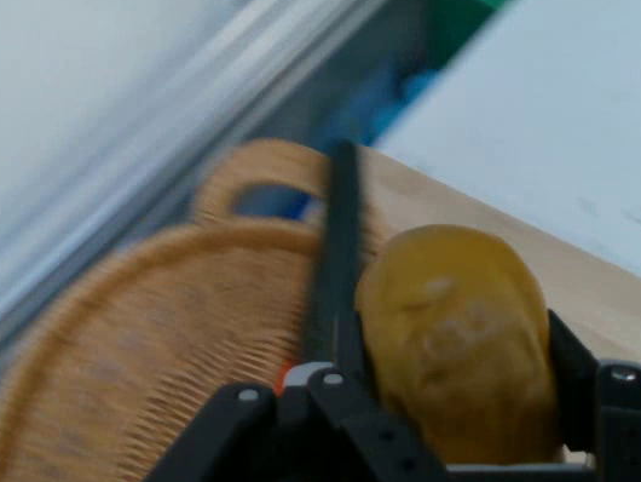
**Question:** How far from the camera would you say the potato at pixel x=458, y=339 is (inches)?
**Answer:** approx. 5.7 inches

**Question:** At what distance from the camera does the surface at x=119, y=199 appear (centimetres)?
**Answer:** approx. 59.2 centimetres

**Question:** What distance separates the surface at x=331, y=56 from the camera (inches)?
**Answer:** approx. 28.6 inches

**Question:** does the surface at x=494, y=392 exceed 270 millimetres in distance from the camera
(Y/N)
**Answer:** N

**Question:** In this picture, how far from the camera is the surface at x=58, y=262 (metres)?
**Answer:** approx. 0.574 metres

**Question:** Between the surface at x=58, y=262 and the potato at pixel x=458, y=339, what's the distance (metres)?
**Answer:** approx. 0.487 metres

